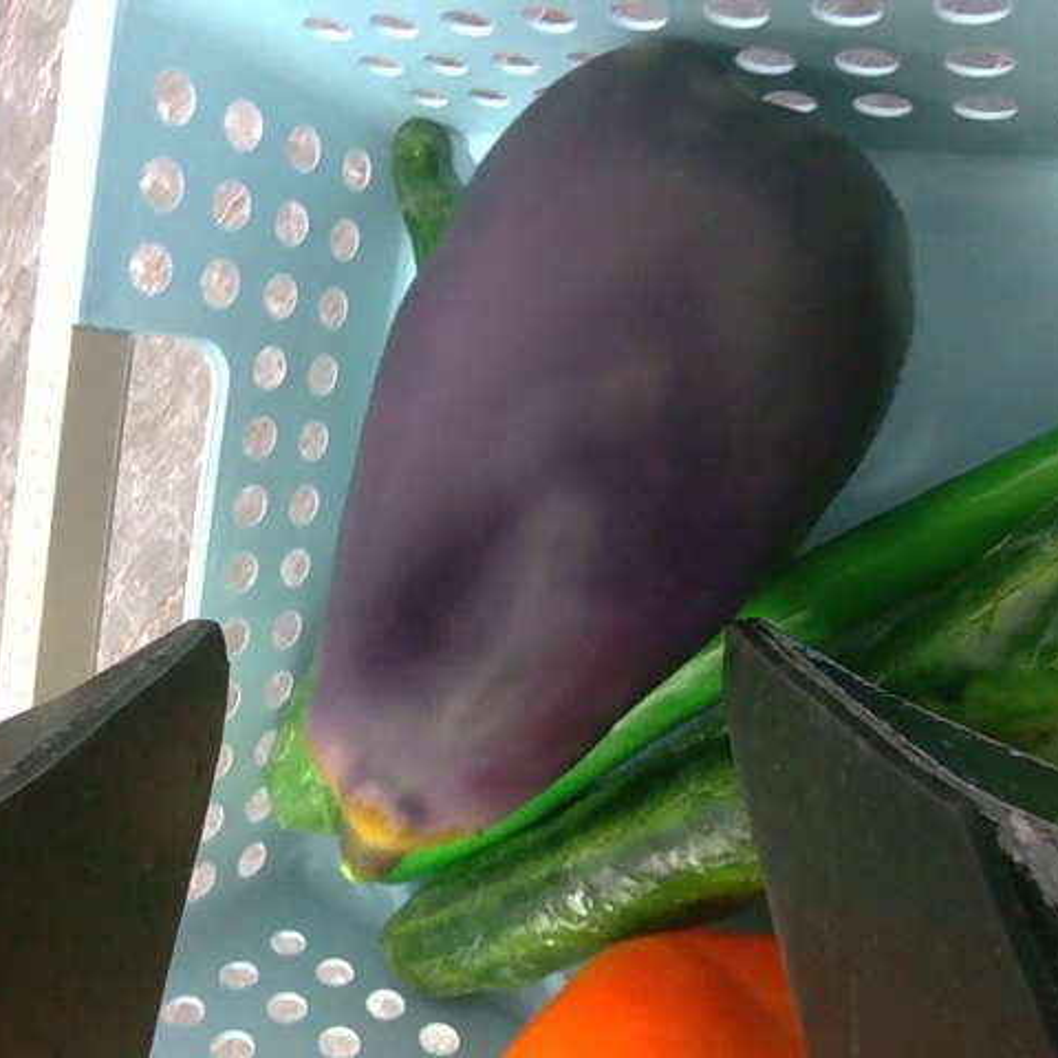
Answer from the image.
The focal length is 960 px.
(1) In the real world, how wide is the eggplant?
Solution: approx. 6.6 cm
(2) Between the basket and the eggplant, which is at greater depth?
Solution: the basket
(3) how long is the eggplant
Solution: approx. 12.0 cm
